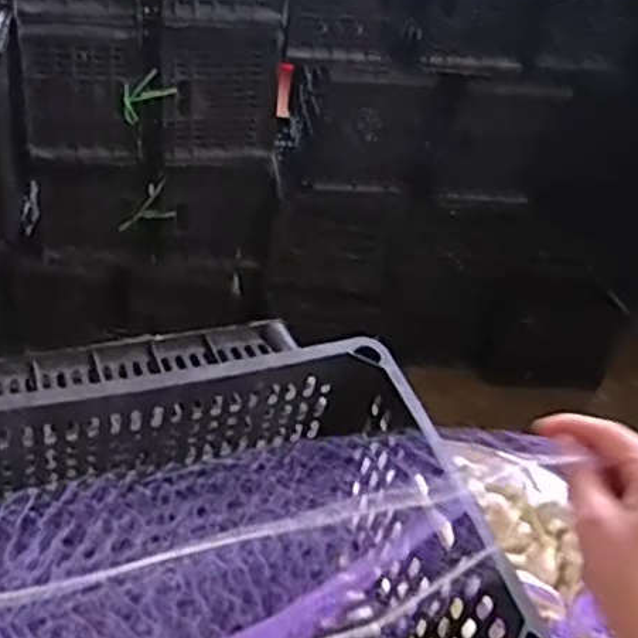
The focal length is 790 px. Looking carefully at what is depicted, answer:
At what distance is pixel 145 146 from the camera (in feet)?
4.91

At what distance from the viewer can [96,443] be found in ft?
2.17

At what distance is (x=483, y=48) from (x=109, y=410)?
3.925 ft

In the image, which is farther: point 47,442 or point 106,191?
point 106,191

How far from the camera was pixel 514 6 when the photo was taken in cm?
151.3

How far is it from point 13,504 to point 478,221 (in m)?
1.45

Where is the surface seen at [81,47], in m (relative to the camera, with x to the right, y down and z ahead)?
(-0.427, -0.489, 1.336)

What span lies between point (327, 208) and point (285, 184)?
0.11 metres

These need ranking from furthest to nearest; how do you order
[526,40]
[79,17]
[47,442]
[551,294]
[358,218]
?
1. [551,294]
2. [358,218]
3. [526,40]
4. [79,17]
5. [47,442]

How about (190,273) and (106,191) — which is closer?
(106,191)

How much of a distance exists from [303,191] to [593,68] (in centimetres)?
62.6

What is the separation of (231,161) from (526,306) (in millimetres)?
843

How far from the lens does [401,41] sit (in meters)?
1.51

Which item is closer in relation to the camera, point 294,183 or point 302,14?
point 302,14

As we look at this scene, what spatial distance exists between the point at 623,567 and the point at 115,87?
1.26 metres

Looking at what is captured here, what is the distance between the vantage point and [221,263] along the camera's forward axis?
175.0 centimetres

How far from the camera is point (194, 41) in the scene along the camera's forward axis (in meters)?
1.36

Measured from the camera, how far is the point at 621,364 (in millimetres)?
2109

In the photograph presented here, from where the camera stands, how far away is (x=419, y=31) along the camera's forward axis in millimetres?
1504

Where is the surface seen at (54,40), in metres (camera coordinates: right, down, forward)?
(-0.475, -0.501, 1.328)

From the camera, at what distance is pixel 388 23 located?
1.47 metres

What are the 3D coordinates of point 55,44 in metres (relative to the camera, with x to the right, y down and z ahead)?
(-0.474, -0.495, 1.333)

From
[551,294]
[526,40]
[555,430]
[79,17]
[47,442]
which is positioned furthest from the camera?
[551,294]
